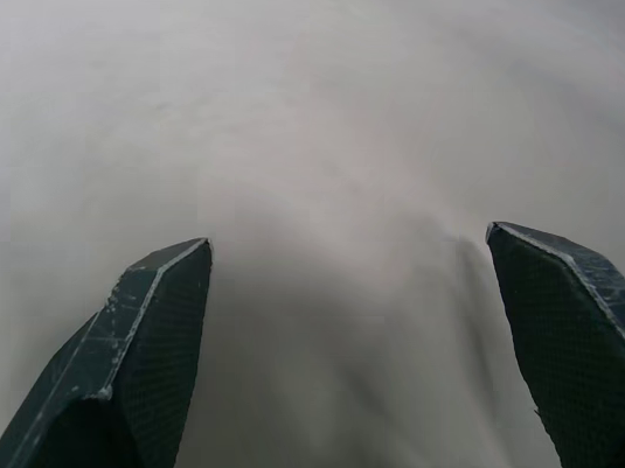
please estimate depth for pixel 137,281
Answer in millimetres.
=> Roughly 73 mm
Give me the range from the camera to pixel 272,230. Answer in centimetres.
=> Roughly 11.1 cm
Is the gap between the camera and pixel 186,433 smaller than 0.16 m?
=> Yes
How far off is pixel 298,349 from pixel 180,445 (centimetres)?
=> Roughly 2.9 cm
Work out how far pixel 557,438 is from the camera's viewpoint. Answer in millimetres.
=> Roughly 76 mm
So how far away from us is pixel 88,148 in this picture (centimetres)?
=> Roughly 11.9 cm
